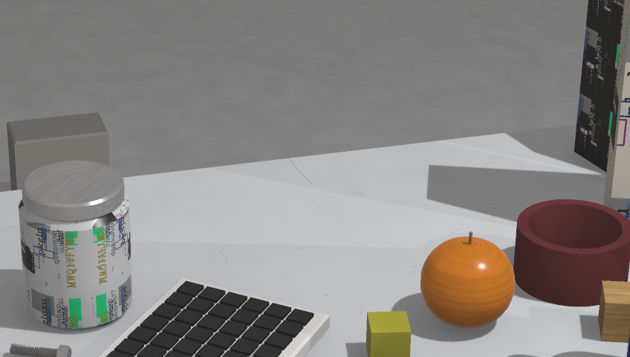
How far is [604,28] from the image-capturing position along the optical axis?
5.117 ft

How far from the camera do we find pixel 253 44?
3.926m

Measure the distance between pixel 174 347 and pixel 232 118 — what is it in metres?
2.293

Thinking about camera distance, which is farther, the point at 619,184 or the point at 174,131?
the point at 174,131

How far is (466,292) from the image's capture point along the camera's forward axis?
51.84 inches

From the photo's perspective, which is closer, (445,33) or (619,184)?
(619,184)

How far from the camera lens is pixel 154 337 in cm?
130.4

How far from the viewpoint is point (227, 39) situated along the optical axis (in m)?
3.947

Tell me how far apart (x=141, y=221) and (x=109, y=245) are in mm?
188

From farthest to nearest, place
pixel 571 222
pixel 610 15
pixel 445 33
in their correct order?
pixel 445 33 > pixel 610 15 > pixel 571 222

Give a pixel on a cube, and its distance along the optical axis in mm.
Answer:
(388,334), 1293 mm

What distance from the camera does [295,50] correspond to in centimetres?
390.0

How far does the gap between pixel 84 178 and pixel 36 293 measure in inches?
3.72

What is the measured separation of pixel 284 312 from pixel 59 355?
0.174 m

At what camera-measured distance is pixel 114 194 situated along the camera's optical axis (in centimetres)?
131.0

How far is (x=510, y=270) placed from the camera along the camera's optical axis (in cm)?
133.8

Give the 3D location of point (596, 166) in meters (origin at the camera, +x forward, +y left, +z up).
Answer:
(1.613, -0.260, 0.011)

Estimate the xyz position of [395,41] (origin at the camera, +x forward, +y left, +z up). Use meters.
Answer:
(3.957, -0.182, 0.310)
